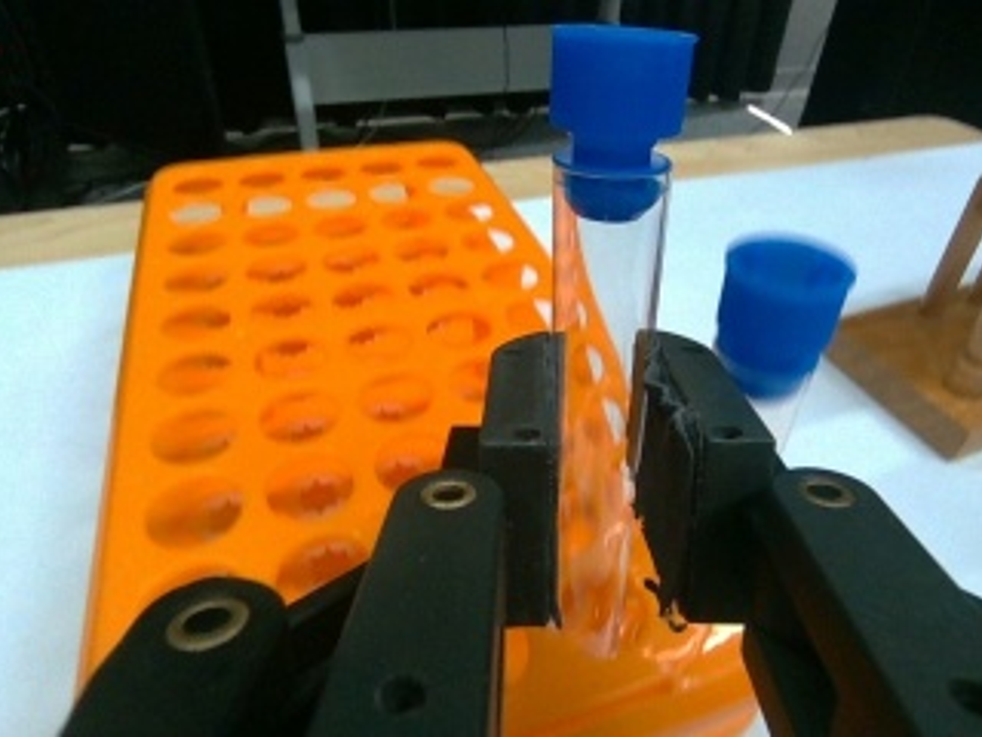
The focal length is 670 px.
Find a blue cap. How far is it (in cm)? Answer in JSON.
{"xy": [790, 277], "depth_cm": 8.5}
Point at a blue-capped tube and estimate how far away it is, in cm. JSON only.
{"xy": [621, 69], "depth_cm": 6.2}
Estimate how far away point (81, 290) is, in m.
0.27
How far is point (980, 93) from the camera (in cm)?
111.0
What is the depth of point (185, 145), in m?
1.49
